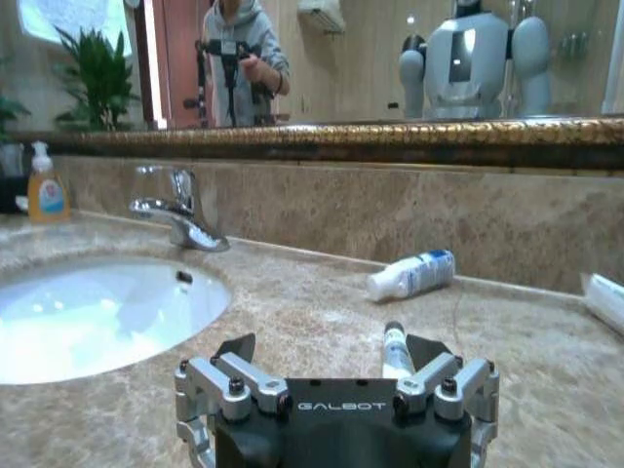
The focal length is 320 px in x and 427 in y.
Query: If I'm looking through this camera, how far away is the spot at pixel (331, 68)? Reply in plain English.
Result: Along the camera's viewing axis, the spot at pixel (331, 68) is 288.3 centimetres out.
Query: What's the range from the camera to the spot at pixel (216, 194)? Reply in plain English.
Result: The camera is separated from the spot at pixel (216, 194) by 70.6 centimetres.
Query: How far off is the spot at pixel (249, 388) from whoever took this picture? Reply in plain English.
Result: The spot at pixel (249, 388) is at a depth of 13.5 centimetres.
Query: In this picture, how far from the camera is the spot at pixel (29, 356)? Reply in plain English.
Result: The spot at pixel (29, 356) lies at roughly 34.9 centimetres from the camera.
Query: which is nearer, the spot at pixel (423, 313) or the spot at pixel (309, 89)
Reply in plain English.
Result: Between the spot at pixel (423, 313) and the spot at pixel (309, 89), the one more in the foreground is the spot at pixel (423, 313).
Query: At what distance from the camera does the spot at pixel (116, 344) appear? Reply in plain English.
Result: The distance between the lens and the spot at pixel (116, 344) is 37.5 centimetres.
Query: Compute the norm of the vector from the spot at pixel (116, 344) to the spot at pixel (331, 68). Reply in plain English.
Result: Straight-line distance, the spot at pixel (116, 344) to the spot at pixel (331, 68): 284.1 centimetres.
